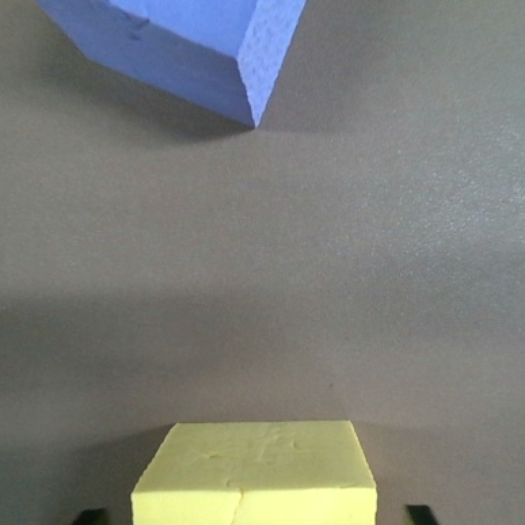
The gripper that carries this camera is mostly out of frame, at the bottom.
gripper to the purple block at <215, 53> move?? left right up down fwd back 0.007m left; 0.126m up; 0.033m back
Give the distance from the end effector fingertips to the yellow block at <254, 514>. 0.039m
